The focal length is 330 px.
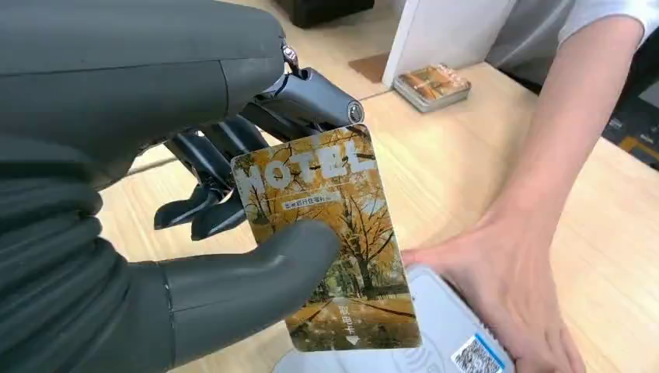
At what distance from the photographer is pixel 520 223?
0.239m

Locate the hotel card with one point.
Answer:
(364, 249)

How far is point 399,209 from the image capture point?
28.4 centimetres

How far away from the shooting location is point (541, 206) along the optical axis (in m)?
0.246

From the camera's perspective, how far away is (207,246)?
0.763 feet
